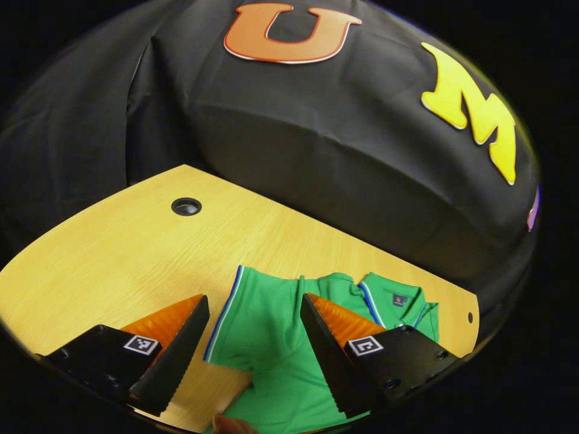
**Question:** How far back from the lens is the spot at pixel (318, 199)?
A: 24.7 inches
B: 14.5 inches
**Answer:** B

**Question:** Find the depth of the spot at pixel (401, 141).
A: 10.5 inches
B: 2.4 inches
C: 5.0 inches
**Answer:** A

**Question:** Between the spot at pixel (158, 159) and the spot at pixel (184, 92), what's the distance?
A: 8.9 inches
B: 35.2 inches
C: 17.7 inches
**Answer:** A

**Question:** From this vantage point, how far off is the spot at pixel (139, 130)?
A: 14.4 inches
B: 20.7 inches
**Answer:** A

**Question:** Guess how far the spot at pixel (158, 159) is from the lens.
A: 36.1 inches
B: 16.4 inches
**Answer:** B

